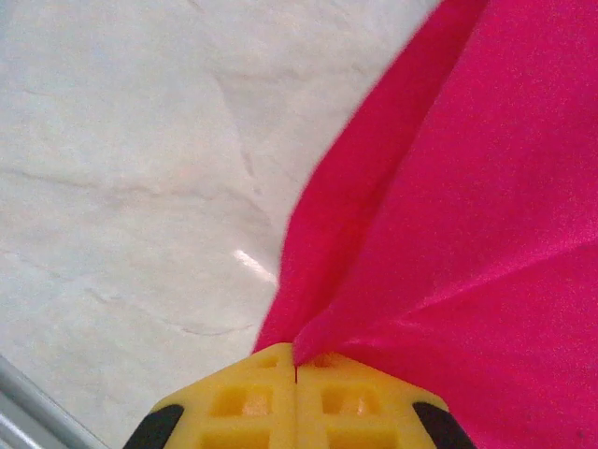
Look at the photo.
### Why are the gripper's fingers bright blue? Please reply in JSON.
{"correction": "The gripper's fingers are yellow, not bright blue.", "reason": "The picture doesn't show why that colour was chosen."}

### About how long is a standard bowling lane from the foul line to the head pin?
It is 60 feet, or about 18.3 metres, long.

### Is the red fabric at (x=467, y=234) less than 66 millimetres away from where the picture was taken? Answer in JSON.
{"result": false}

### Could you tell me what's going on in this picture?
A yellow gripper is at the edge of a pinkish-red cloth that lies over a pale, marble-patterned surface, with a silvery metallic strip in the lower left corner.

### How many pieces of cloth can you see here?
There is one piece of cloth in view.

